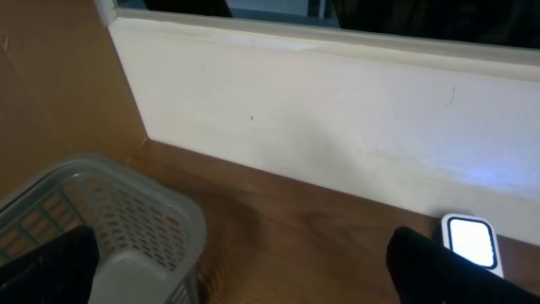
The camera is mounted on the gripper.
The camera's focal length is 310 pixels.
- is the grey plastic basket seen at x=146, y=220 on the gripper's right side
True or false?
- false
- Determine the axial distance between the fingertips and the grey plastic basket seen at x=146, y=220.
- 319 mm
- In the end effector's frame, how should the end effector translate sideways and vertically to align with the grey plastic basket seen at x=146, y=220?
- left: 154 mm, down: 276 mm
